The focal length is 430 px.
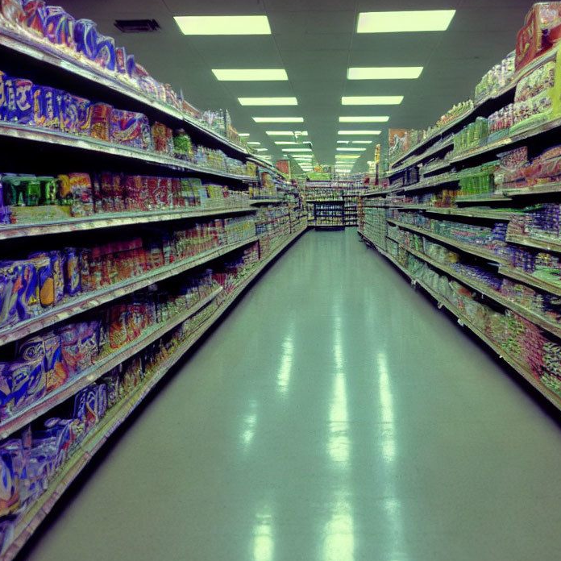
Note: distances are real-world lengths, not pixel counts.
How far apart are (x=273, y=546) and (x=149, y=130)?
7.78 feet

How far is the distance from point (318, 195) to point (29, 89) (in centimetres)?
1784

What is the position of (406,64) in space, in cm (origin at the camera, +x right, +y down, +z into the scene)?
(197, -339, 674)

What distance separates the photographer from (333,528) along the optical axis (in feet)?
5.37

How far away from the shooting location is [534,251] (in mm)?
2682

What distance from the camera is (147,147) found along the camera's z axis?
267 centimetres

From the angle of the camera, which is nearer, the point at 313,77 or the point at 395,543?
the point at 395,543

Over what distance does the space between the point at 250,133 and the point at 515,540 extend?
12515 mm

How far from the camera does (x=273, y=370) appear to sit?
3226mm

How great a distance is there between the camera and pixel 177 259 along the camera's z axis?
3374mm

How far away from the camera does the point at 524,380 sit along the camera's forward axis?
2878mm

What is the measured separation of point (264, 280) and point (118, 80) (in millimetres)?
4971

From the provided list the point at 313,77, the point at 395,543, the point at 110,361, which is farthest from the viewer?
the point at 313,77

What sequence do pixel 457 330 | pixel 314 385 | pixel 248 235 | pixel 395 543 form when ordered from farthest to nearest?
pixel 248 235 → pixel 457 330 → pixel 314 385 → pixel 395 543

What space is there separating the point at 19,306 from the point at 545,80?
2849 millimetres

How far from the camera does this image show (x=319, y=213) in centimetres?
1913

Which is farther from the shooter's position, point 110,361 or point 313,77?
point 313,77

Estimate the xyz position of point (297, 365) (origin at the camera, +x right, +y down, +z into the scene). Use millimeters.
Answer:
(125, 649, 3308)

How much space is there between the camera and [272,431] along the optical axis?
7.69 feet

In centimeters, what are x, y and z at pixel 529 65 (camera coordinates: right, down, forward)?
(148, -128, 257)

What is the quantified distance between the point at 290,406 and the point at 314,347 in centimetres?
112

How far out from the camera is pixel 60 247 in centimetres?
241

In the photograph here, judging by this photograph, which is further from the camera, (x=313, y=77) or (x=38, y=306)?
(x=313, y=77)
